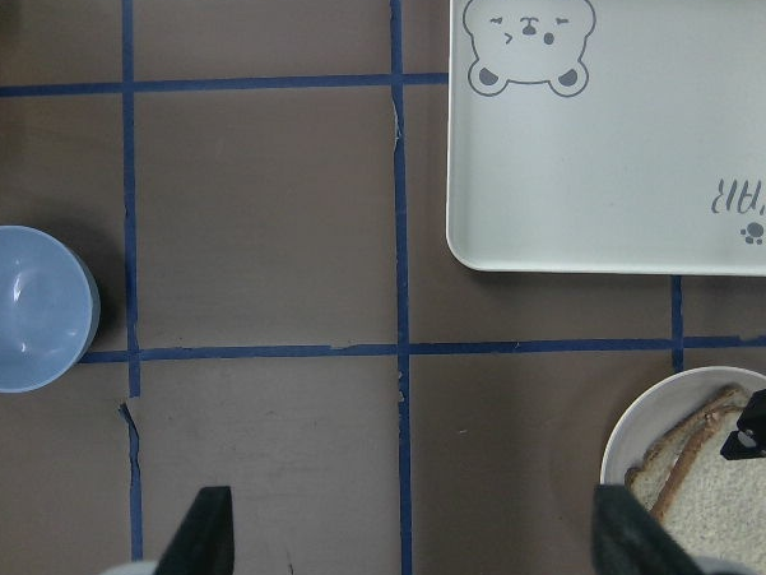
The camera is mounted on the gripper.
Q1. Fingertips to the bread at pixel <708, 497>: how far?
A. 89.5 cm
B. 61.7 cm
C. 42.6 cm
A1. C

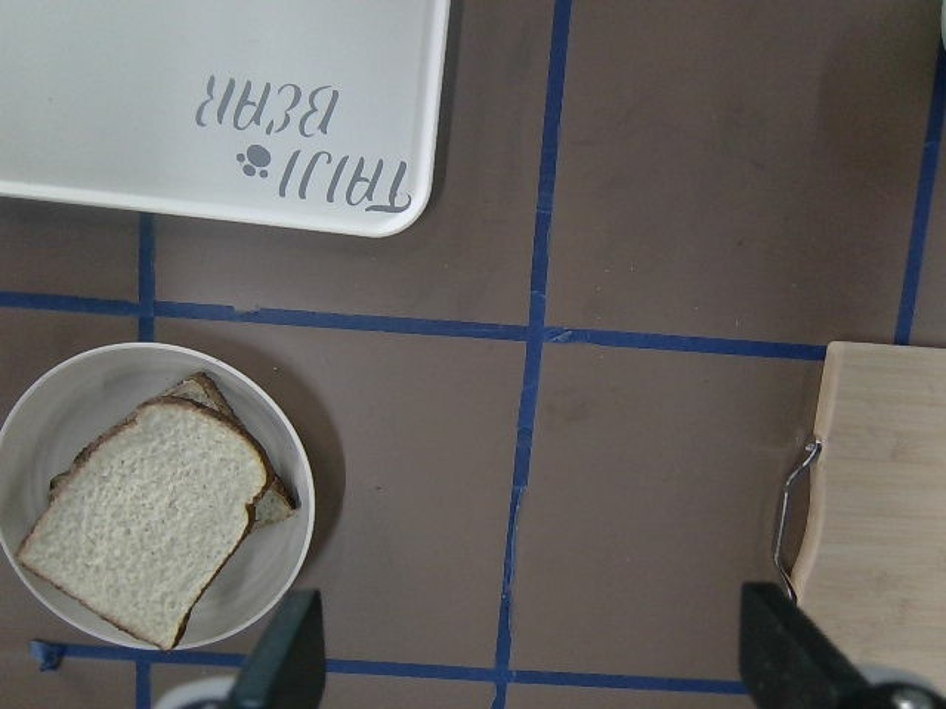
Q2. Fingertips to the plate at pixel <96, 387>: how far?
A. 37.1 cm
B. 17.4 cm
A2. A

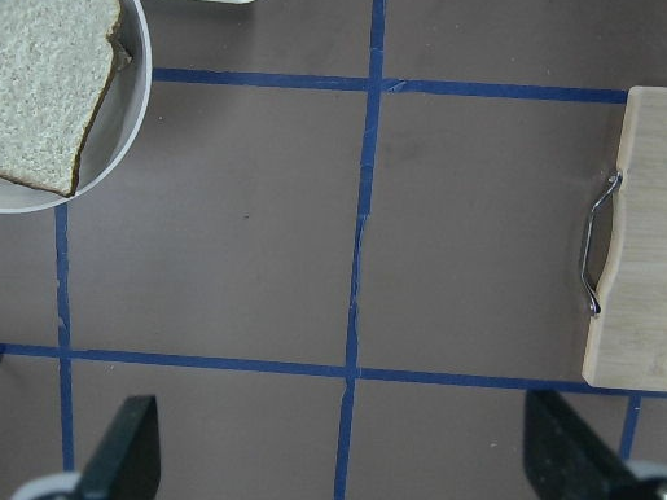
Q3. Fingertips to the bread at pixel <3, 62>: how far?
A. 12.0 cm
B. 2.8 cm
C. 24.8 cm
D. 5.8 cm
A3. C

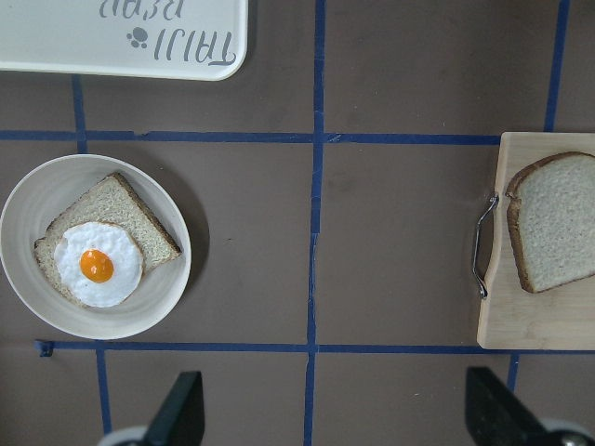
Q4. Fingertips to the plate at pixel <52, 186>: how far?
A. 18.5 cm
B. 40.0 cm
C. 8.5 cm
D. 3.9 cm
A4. B

